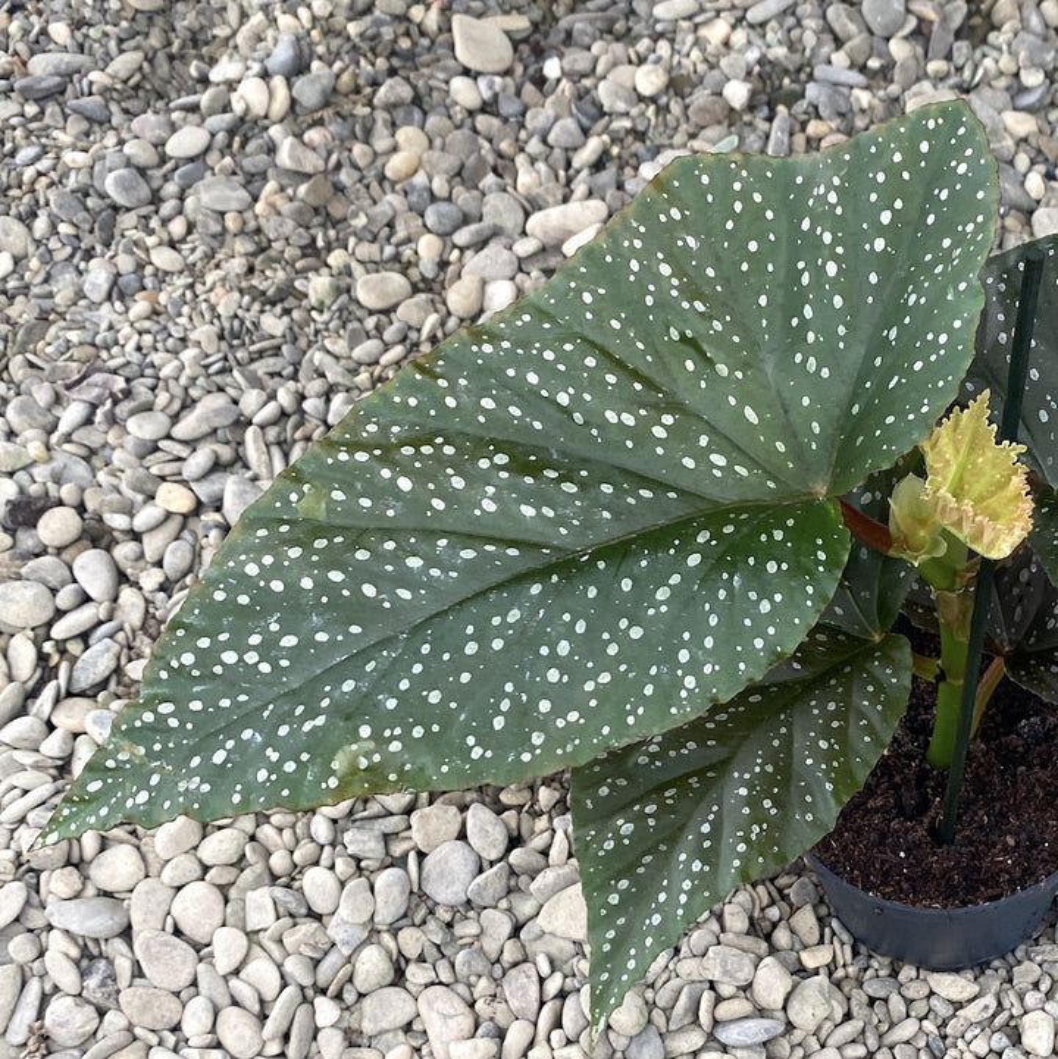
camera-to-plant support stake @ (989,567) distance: 55cm
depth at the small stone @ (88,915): 73cm
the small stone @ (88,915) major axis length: 3cm
